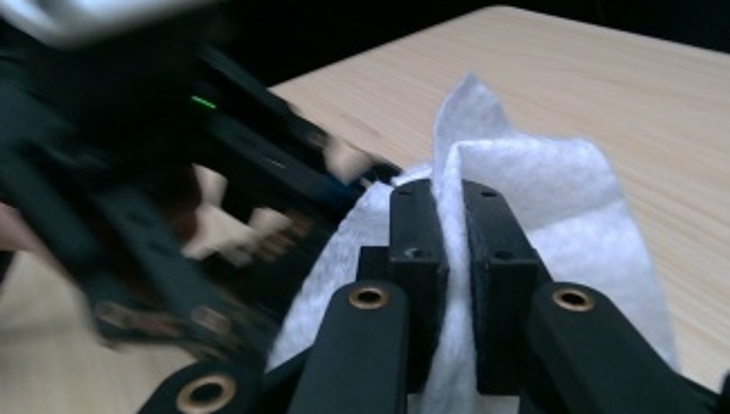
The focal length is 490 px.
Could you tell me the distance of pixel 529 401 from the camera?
0.226ft

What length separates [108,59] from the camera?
11.2 cm

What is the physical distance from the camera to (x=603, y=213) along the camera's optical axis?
0.453 ft

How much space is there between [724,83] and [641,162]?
14.7cm

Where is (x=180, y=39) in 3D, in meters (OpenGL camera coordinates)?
(-0.045, 0.041, -0.119)

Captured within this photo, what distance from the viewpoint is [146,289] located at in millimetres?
135

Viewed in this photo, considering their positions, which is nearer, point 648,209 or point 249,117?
point 249,117

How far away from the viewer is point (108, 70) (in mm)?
115

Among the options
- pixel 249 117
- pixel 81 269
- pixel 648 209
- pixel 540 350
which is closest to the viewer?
pixel 540 350

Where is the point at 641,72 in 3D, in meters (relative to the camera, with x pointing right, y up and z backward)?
(0.252, 0.122, -0.423)

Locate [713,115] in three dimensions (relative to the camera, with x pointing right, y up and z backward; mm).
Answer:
(266, 70, -352)

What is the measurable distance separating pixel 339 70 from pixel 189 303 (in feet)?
1.439

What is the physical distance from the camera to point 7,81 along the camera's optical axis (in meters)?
0.135

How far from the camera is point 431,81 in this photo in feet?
1.550

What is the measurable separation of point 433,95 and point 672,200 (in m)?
0.228

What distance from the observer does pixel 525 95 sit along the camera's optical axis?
421mm

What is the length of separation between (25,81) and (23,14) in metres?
0.053

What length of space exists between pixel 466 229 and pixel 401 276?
22mm

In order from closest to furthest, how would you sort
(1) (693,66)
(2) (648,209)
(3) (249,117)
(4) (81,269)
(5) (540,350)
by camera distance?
(5) (540,350) < (4) (81,269) < (3) (249,117) < (2) (648,209) < (1) (693,66)

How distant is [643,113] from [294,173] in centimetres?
32.8

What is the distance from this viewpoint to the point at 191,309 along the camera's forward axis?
0.427ft

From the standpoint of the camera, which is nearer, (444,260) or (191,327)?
(444,260)

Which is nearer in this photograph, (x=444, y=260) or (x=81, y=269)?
(x=444, y=260)
